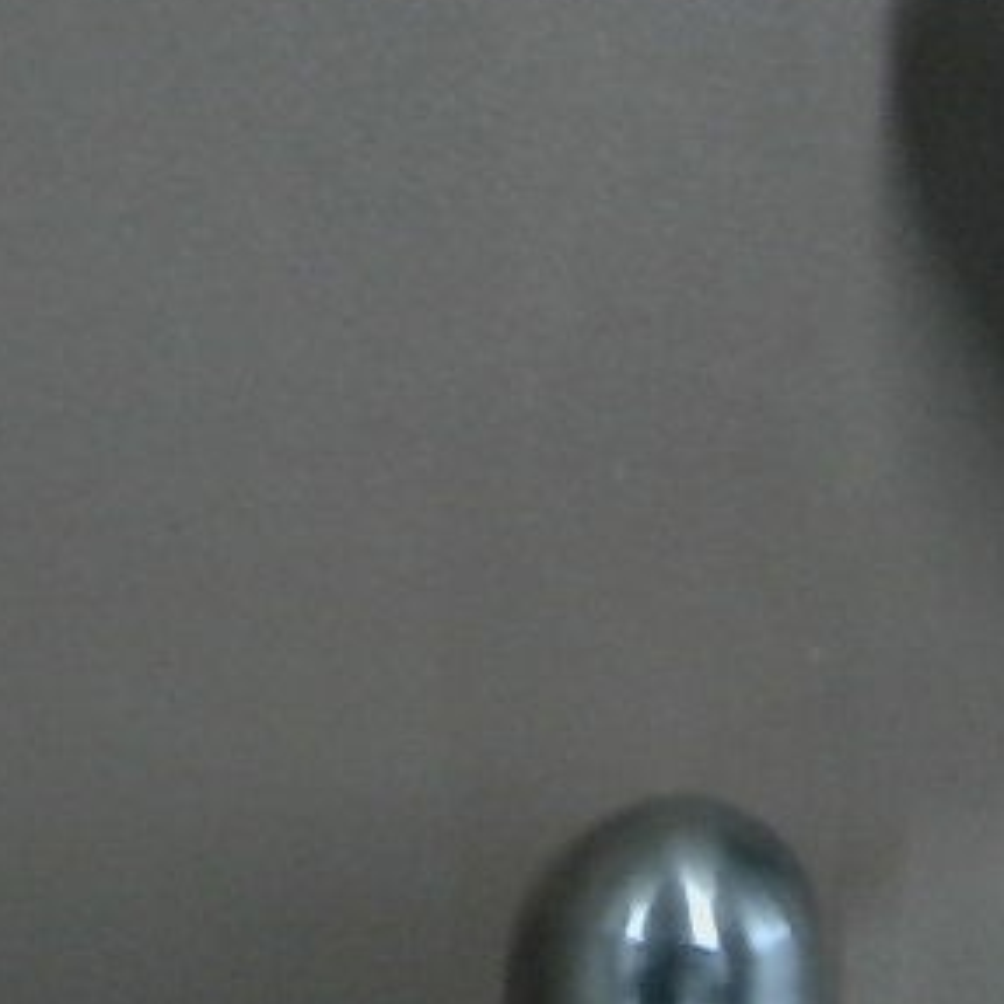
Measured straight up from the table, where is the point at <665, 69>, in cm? about 0.0 centimeters
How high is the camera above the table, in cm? about 15.9 centimeters
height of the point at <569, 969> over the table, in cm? about 1.6 centimeters
